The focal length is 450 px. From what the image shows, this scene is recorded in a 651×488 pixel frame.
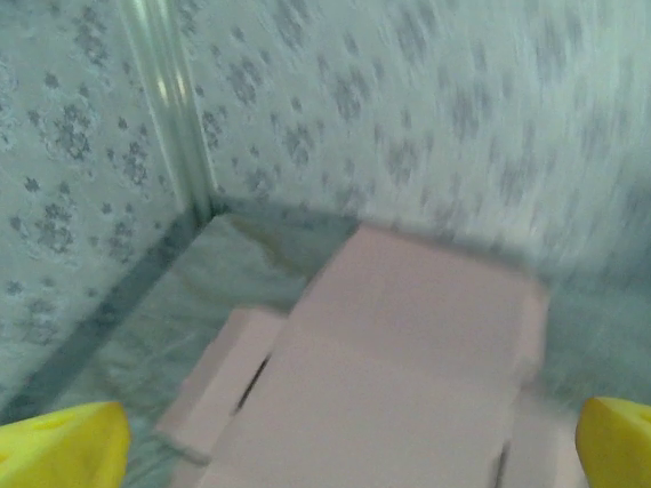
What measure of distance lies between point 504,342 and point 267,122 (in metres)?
0.331

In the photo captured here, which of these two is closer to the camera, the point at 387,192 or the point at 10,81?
the point at 10,81

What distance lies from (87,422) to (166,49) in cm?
47.3

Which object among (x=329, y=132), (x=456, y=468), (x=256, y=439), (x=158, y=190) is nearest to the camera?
(x=456, y=468)

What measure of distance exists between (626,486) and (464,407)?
10.86 inches

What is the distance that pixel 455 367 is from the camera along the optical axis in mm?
356

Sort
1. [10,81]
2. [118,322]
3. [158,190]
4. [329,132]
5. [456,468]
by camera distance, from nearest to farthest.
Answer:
1. [456,468]
2. [10,81]
3. [118,322]
4. [329,132]
5. [158,190]

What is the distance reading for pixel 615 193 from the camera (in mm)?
417

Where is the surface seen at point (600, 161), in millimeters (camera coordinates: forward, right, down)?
(404, 254, -76)

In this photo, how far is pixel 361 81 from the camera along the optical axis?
0.435 metres

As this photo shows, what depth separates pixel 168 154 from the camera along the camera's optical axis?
21.31 inches

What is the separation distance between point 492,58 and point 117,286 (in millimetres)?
430

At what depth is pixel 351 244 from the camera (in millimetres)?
484

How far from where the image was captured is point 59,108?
39.7 cm

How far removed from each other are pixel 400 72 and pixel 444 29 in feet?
0.177

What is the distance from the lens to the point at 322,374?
0.353 m

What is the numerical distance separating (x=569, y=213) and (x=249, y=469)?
38.1 centimetres

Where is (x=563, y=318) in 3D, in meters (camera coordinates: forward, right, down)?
(0.426, 0.233, 0.073)

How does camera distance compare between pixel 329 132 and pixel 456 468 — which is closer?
pixel 456 468

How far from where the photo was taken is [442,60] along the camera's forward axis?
39.7 centimetres

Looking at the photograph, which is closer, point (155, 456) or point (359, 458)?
point (359, 458)

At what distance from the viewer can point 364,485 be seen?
11.88 inches

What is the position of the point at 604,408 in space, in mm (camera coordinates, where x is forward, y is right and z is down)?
(81, 53, 31)
